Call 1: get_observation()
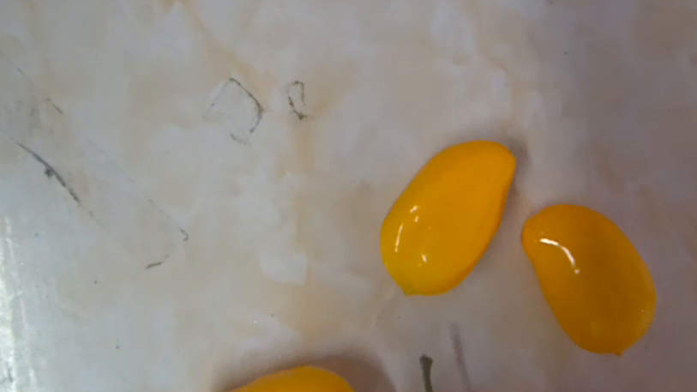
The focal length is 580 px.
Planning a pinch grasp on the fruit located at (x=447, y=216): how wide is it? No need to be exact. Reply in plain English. In reality, the fruit located at (x=447, y=216) is 2 centimetres wide.
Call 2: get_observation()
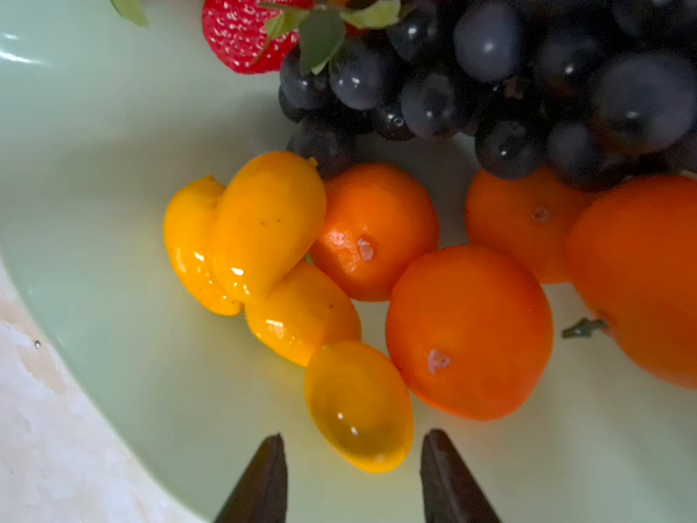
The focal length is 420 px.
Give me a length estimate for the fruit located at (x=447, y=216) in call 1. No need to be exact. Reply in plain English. At full length, the fruit located at (x=447, y=216) in call 1 measures close to 4 centimetres.
